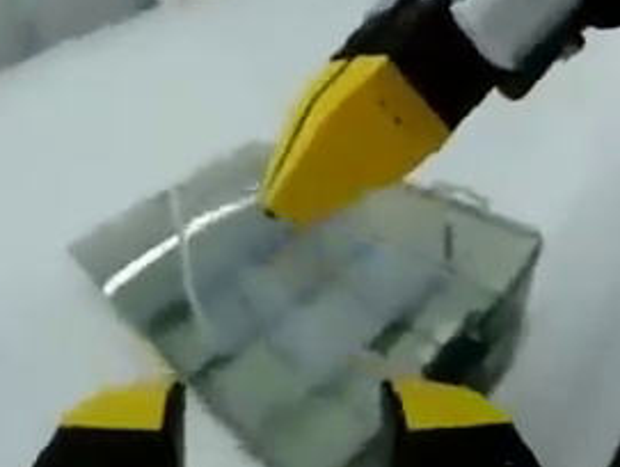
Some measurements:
How far is the surface at x=529, y=111 from where the picture was taken? Answer in a sentence.
Looking through the camera, the surface at x=529, y=111 is about 41.4 centimeters away.
Does the surface at x=506, y=149 appear deeper in the image than the surface at x=204, y=19?
Nope.
quick check: the surface at x=511, y=81 or the surface at x=348, y=408 closer to cam? Answer in a sentence.
The nearer to the camera, of the surface at x=511, y=81 and the surface at x=348, y=408, is the surface at x=511, y=81.
Find the distance between the surface at x=616, y=431 and the camera. Answer in a sentence.
The distance between the lens and the surface at x=616, y=431 is 18.2 centimeters.
